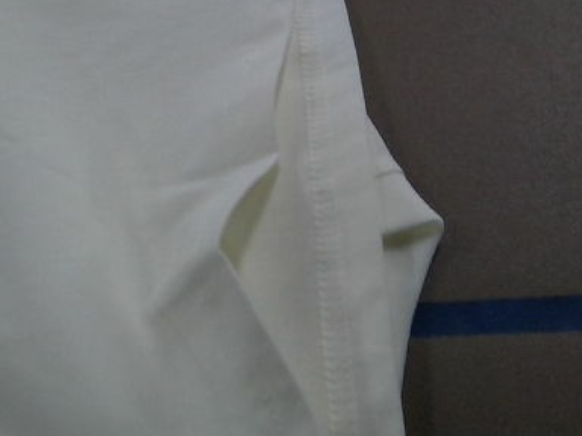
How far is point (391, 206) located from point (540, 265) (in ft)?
0.15

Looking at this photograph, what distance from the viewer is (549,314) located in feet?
0.62

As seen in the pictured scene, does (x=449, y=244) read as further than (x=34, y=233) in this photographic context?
No

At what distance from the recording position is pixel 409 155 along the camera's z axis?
0.22 metres

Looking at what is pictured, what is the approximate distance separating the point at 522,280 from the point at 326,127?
0.08m

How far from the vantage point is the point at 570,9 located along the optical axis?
0.765 feet

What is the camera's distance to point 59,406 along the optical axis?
0.658 feet

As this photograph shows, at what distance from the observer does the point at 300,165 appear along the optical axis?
22.8 cm

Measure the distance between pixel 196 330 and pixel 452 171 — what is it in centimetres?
9.2

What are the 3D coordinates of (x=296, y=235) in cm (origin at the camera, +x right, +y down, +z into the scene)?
(0.2, 0.5, 21.6)

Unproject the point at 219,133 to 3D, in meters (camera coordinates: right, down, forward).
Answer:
(-0.025, -0.029, 0.243)

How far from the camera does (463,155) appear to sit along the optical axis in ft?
0.72

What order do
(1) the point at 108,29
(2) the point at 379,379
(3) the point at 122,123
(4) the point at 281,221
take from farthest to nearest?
(1) the point at 108,29 → (3) the point at 122,123 → (4) the point at 281,221 → (2) the point at 379,379

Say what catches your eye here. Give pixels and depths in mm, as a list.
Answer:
- hem (325,327): 199 mm

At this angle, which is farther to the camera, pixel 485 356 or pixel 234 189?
pixel 234 189

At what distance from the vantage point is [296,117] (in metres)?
0.24

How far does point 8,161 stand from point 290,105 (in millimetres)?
100

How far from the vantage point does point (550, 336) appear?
0.19 m
